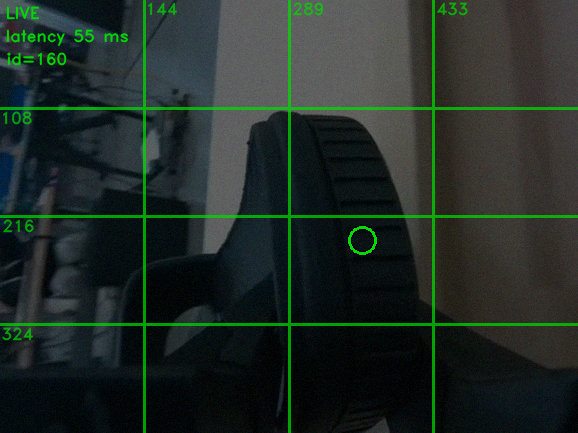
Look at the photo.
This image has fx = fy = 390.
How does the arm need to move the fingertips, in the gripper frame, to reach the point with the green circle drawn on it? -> 0.4 centimetres to the right, 2.7 centimetres up, 3.0 centimetres back.
